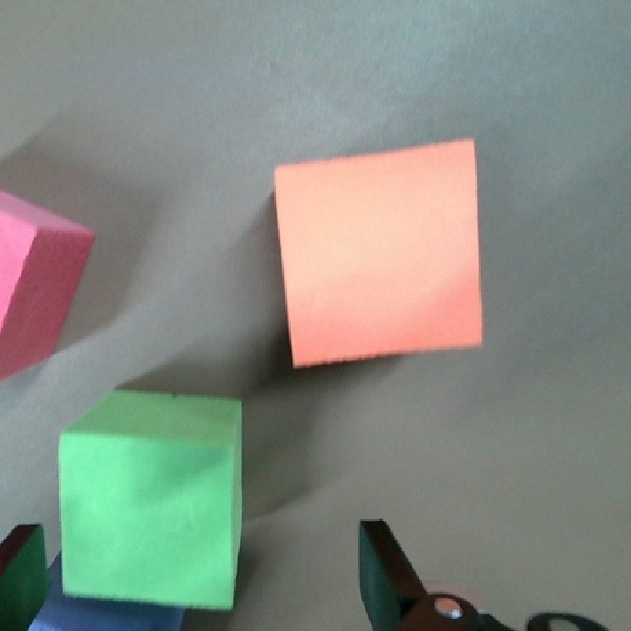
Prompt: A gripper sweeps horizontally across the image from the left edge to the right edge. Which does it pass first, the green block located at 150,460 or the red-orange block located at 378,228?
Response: the green block

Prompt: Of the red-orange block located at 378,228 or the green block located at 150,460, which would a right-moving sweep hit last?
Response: the red-orange block

